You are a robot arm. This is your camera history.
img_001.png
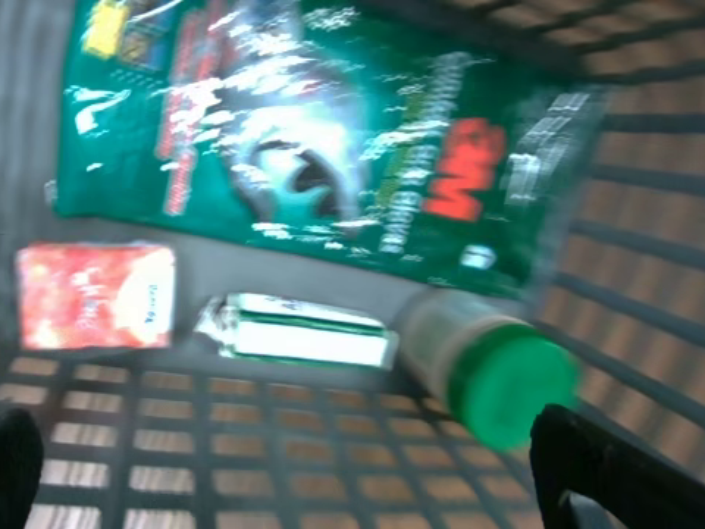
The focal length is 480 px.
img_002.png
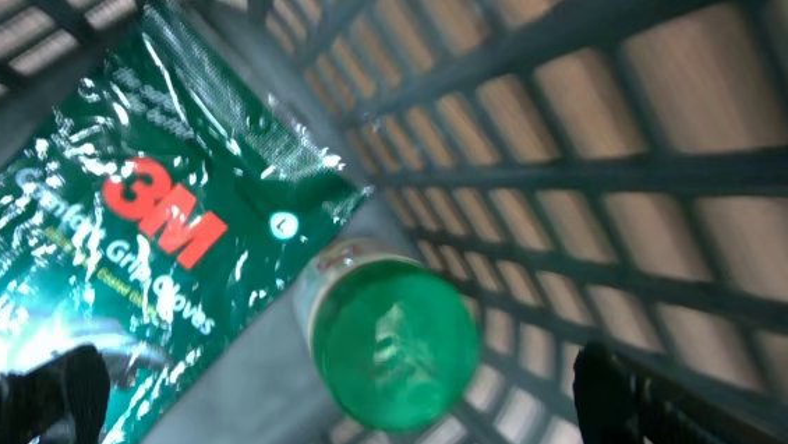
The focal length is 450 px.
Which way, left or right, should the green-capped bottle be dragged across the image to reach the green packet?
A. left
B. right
A
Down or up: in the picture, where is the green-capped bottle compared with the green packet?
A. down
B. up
A
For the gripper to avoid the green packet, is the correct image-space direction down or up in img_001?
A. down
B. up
A
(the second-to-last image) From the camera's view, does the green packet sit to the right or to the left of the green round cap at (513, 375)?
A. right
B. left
B
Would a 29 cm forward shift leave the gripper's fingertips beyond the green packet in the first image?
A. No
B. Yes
B
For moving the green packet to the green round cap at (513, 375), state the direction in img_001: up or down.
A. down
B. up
A
